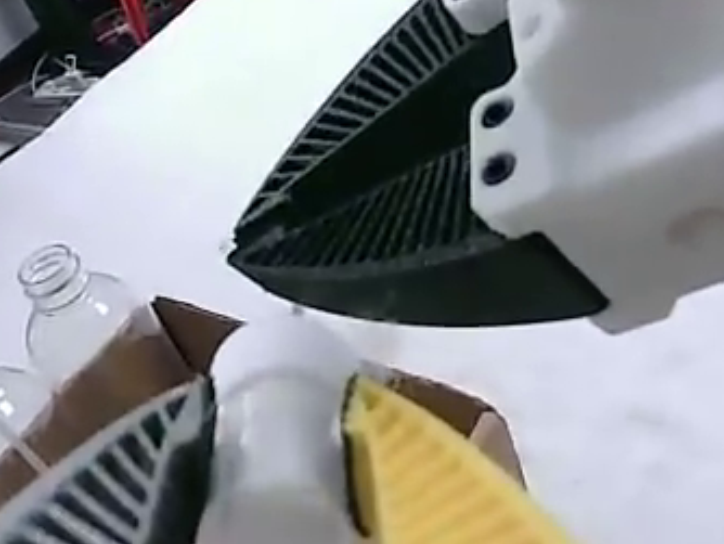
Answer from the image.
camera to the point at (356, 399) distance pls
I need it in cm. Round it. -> 12 cm
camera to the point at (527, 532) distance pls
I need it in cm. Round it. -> 10 cm
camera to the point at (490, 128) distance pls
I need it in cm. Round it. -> 14 cm
